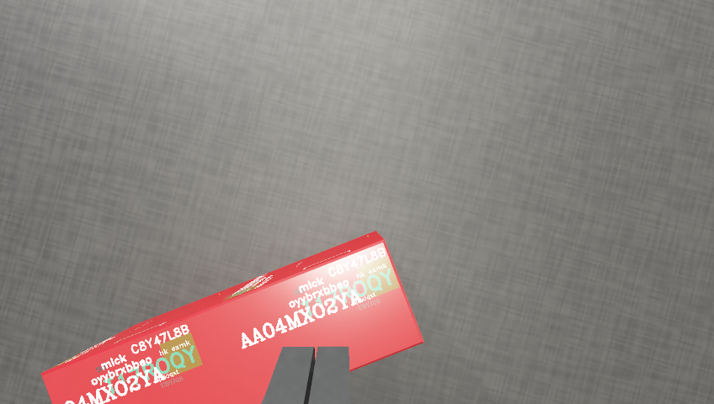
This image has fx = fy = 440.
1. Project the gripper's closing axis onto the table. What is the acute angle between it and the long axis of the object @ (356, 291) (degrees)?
Approximately 21 degrees.
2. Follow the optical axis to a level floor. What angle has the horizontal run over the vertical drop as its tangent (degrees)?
Approximately 1 degree.
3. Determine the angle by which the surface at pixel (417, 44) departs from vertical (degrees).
Approximately 90 degrees.
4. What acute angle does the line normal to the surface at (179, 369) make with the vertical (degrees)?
Approximately 0 degrees.
